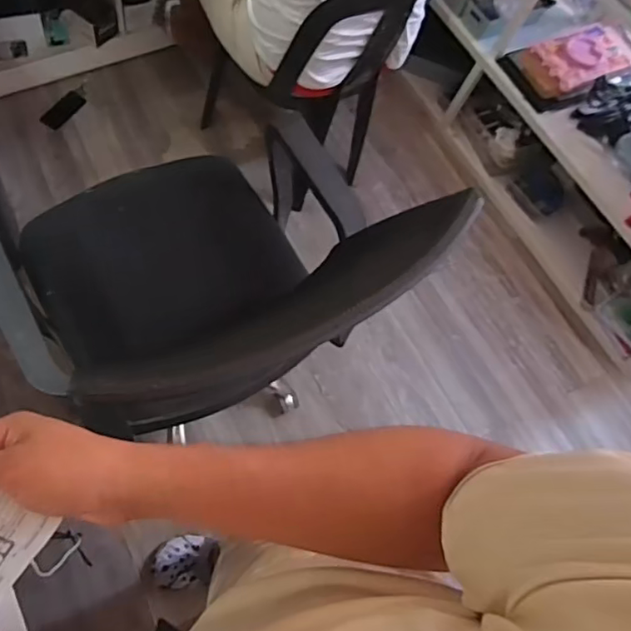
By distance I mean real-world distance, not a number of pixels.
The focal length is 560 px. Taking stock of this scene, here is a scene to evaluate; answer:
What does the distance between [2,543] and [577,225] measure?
1.778 meters

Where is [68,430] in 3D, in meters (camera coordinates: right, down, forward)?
(-0.160, 0.074, 0.336)

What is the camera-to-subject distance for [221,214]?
1.049 m

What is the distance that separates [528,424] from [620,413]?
25.9 cm

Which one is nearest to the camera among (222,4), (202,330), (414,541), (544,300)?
(414,541)

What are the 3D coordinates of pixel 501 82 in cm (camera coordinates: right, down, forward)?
(47.7, -62.8, 160.1)

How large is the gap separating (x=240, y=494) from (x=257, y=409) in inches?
41.50

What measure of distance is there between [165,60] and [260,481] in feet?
5.630

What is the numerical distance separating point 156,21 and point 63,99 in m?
0.383

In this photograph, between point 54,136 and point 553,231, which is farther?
point 553,231

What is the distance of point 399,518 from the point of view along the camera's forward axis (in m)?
0.369

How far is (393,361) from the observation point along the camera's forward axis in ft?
5.207

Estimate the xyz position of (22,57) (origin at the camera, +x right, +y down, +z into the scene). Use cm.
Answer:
(-90.2, -79.5, 155.3)

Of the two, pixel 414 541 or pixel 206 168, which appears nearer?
pixel 414 541

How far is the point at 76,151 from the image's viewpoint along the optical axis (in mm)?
1614

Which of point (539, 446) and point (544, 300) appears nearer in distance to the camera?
point (539, 446)

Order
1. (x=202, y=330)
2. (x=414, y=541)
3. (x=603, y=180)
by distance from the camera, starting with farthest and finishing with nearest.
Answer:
(x=603, y=180), (x=202, y=330), (x=414, y=541)

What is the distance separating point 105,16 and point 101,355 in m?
1.292

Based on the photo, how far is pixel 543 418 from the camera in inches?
63.03

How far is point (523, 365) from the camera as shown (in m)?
1.675

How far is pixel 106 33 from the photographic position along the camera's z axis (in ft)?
5.273

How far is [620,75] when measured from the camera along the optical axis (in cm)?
163.6

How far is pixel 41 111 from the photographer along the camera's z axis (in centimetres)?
160.4
